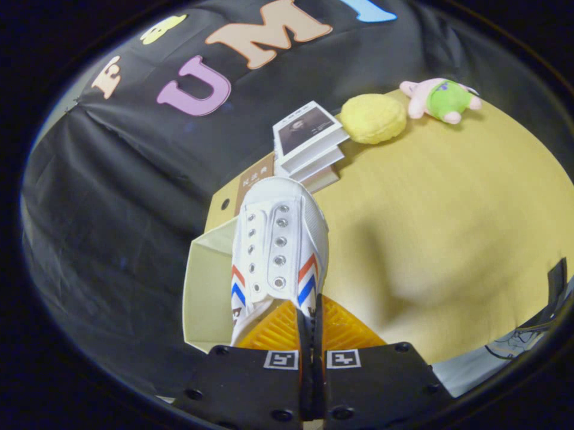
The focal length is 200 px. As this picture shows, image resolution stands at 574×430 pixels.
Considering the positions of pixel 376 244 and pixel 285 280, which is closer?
pixel 285 280

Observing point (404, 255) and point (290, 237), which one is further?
point (404, 255)

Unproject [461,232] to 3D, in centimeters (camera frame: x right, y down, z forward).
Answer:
(23.4, 2.4, 18.8)

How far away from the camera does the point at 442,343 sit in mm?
138

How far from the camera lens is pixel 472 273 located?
6.11 inches

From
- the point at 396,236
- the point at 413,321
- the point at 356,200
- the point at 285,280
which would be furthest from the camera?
the point at 356,200

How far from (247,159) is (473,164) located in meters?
0.883

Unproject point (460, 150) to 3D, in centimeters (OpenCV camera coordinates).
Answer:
(28.9, -13.4, 21.8)

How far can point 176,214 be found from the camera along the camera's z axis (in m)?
0.961

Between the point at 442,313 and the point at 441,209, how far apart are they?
6.72 inches

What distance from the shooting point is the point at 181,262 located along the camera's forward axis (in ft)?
2.854

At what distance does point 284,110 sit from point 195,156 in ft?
1.758

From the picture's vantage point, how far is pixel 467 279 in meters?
0.158

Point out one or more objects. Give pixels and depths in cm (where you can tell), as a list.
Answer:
- white shoe (277, 245): 14.6 cm
- yellow plush (373, 118)
- pink-and-green plush toy (442, 98)
- desk (463, 227): 18.8 cm
- storage box (205, 286)

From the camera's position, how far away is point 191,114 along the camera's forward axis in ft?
2.254

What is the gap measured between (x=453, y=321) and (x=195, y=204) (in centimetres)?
119.2

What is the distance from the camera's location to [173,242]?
88.6 centimetres

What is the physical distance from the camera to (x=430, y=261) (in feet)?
0.680
